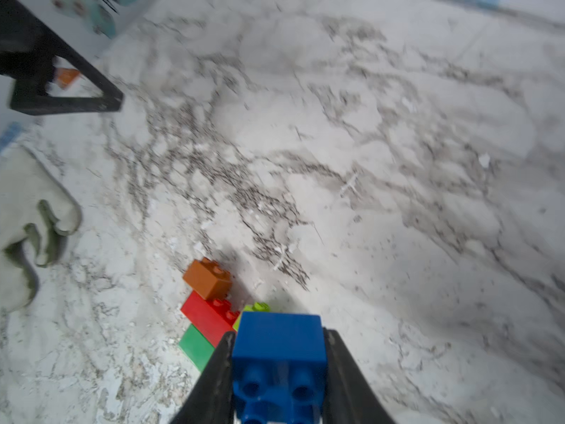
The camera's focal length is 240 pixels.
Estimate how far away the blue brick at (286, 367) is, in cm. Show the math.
Actual size ≈ 3.0 cm
Edge pixels: (233, 367), (326, 367)
Apparent size = 326 − 233 = 93 px
Distance = focal length × actual size ÷ apparent size = 240 × 3.0 ÷ 93 = 7.7 cm
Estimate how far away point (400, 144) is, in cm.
23.1
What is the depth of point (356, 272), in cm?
20.4
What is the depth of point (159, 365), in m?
0.225
